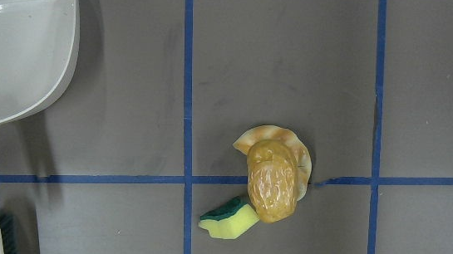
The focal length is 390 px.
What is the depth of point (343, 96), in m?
0.477
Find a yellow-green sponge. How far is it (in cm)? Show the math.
Position in the image: (229, 221)
Opposite edges: (220, 207), (236, 237)
Size in the image = sqrt((236 - 220)**2 + (237 - 207)**2) = 34 px
Actual size ~ 4.3 cm
Depth = focal length * actual size / size in the image = 390 * 4.3 / 34 = 49.3 cm
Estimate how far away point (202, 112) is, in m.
0.476
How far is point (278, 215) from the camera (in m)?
0.423
